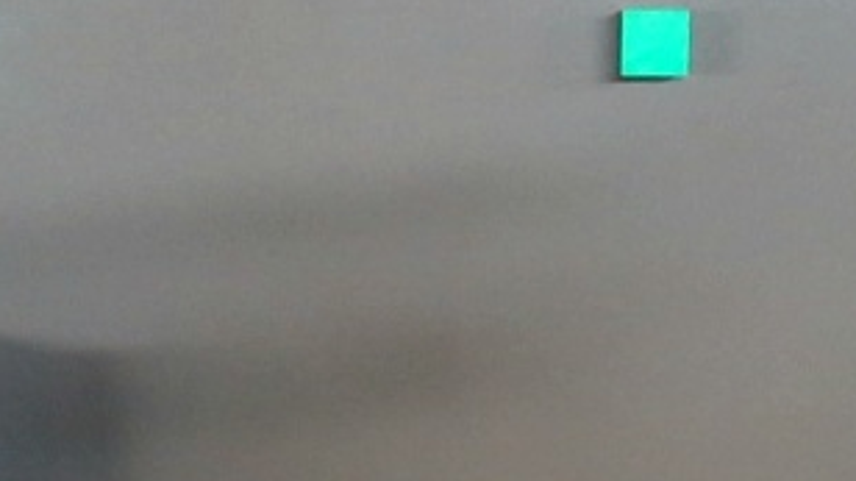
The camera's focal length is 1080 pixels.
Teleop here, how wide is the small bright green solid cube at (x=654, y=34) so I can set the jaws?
0.036 meters
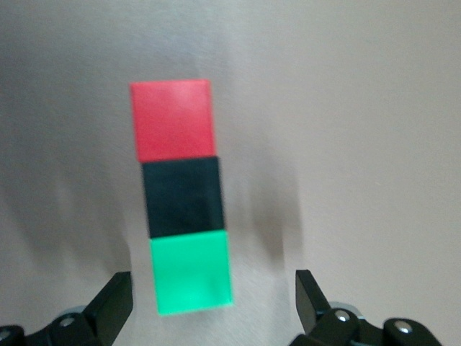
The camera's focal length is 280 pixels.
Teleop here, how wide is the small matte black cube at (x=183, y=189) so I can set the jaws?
0.033 meters
